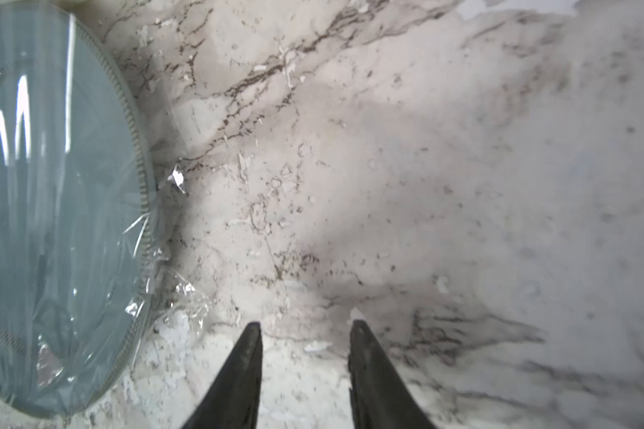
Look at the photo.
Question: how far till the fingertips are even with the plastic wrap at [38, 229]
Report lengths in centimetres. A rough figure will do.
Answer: 8

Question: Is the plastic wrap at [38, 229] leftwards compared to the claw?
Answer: yes

